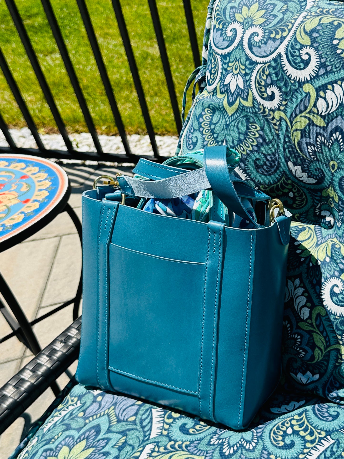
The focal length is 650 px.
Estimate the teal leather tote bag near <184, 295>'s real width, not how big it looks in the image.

The teal leather tote bag near <184, 295> has a width of 24.9 cm.

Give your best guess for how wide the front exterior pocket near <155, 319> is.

To grasp the front exterior pocket near <155, 319>, the gripper must open about 11.5 cm.

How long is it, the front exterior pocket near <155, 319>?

Along its longest axis, the front exterior pocket near <155, 319> measures 17.1 cm.

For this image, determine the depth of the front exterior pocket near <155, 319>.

From where the picture was taken, the front exterior pocket near <155, 319> is about 81.3 cm away.

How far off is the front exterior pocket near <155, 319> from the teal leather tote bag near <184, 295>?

Measured point to point, the teal leather tote bag near <184, 295> and the front exterior pocket near <155, 319> are 5.2 cm apart.

